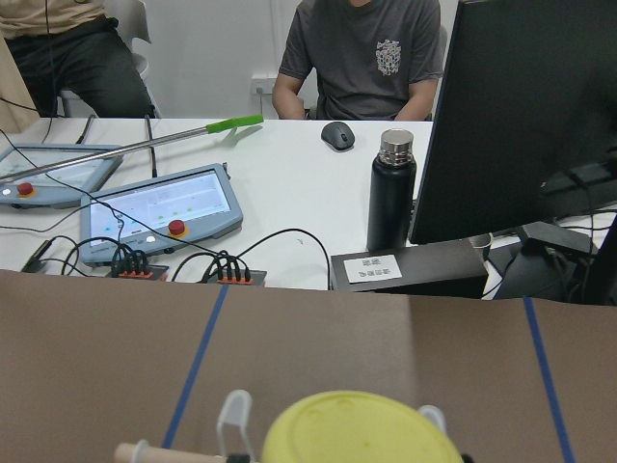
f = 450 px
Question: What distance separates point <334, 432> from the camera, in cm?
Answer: 15.4

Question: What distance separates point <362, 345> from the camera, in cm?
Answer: 53.4

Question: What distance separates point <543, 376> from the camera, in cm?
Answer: 49.3

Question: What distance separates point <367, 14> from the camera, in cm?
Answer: 129.7

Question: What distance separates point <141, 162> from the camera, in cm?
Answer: 106.7

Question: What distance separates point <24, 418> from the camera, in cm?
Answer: 48.2

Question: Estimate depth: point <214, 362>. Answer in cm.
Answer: 52.6

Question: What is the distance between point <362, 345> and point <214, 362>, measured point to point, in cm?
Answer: 17.6

